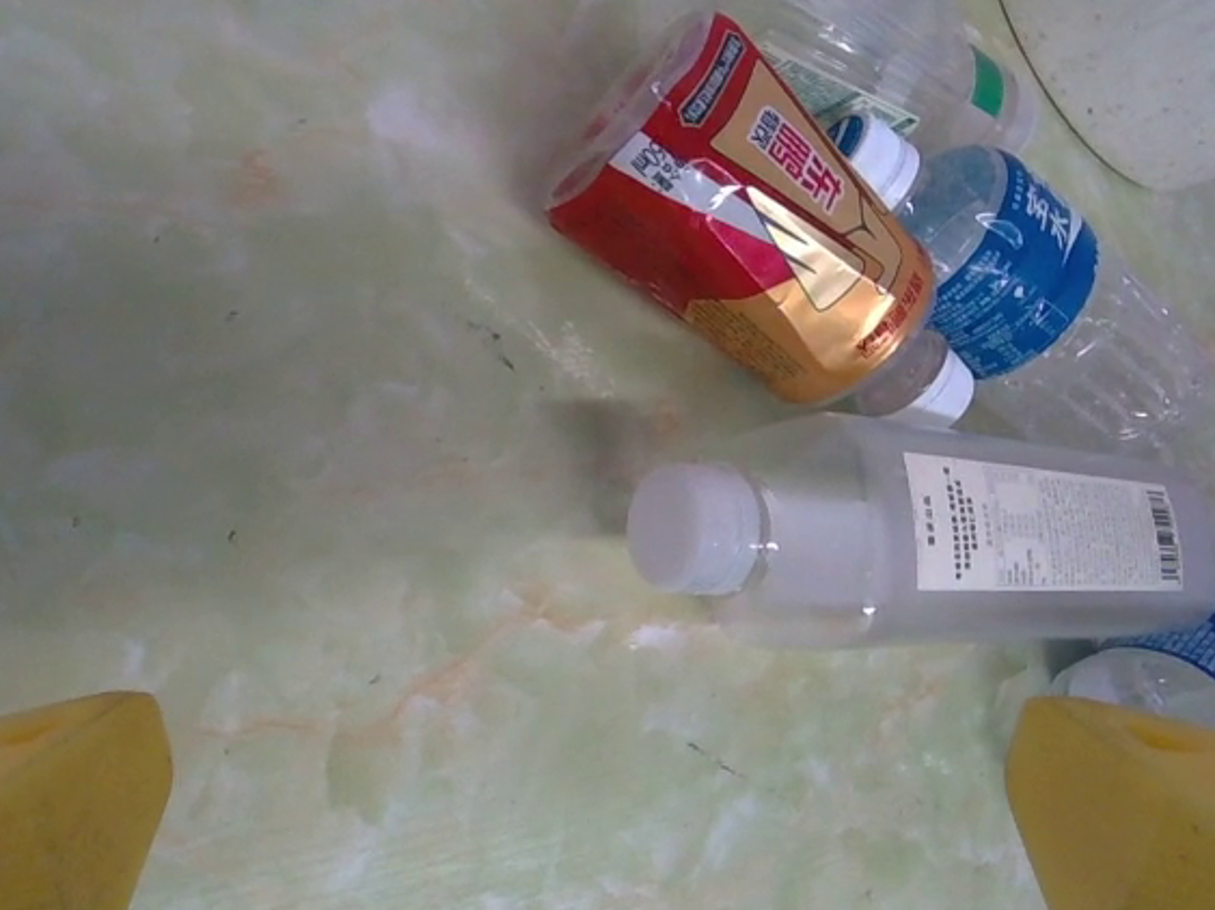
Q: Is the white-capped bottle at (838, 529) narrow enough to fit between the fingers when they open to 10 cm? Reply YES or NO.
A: YES
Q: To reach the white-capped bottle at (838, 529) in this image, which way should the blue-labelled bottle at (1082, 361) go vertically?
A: Down
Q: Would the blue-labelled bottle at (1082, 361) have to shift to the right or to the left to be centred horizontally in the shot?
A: Left
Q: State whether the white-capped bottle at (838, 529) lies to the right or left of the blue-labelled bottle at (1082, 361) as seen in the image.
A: Left
